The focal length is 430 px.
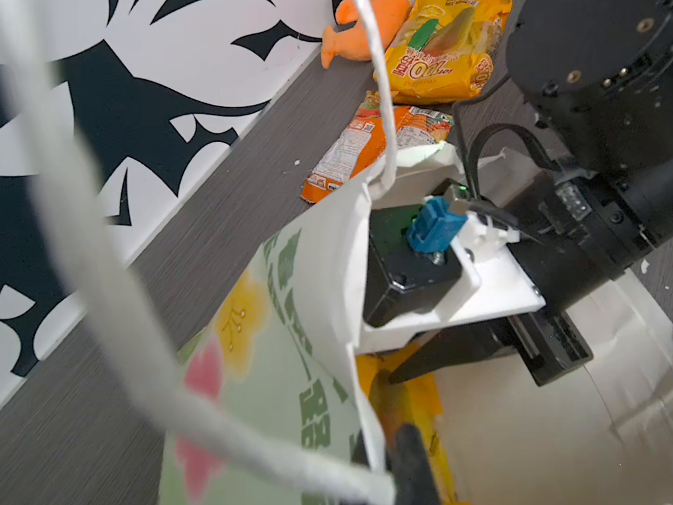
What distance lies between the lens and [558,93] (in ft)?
0.421

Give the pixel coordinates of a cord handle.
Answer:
(85, 238)

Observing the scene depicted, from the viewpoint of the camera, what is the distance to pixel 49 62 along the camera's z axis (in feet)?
1.457

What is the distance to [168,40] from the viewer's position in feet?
1.712

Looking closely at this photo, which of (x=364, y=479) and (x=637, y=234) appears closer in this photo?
(x=364, y=479)

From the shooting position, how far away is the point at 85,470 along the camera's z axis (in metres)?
0.418

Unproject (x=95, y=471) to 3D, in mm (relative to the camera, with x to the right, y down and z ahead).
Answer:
(-202, 172, 414)

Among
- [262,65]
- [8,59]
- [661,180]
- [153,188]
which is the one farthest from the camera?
[262,65]

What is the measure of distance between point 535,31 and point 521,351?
12.6 cm

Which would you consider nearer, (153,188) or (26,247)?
(26,247)

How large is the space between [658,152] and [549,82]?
0.170 feet

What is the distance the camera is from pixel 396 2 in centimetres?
56.4

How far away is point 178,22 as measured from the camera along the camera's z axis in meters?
0.523

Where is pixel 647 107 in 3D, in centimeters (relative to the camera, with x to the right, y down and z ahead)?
(10.1, -4.4, 12.6)

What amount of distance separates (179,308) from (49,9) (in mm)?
298

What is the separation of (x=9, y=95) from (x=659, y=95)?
51.9 cm

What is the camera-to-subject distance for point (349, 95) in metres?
0.579

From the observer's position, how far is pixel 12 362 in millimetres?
512
